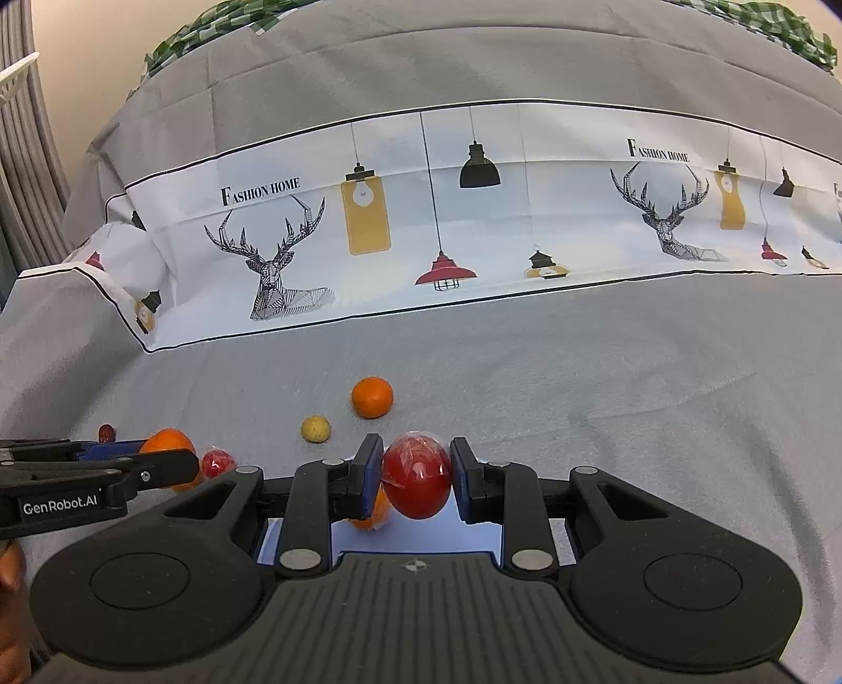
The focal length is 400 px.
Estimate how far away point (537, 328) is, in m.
0.425
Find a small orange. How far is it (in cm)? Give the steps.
Position in the image: (372, 398)
Opposite edges: (351, 397), (393, 397)
Apparent span = 393 - 351 = 42 px
Real span ~ 4.0 cm
Distance = focal length * real span / apparent span = 400 * 4.0 / 42 = 38.1 cm
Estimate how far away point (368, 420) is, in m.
0.365
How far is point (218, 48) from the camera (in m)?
0.426
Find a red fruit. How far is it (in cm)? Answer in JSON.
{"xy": [416, 464], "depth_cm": 12.4}
